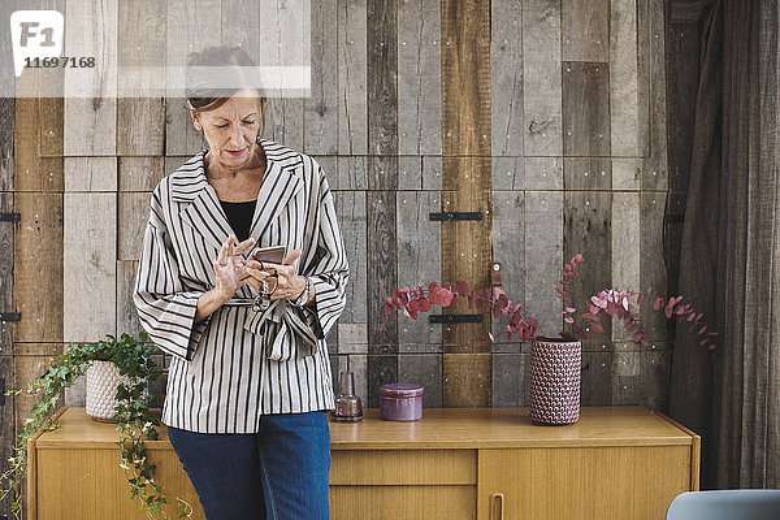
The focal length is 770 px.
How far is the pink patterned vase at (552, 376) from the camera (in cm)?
246.3
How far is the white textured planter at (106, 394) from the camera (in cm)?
246.9
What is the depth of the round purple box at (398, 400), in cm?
252.1
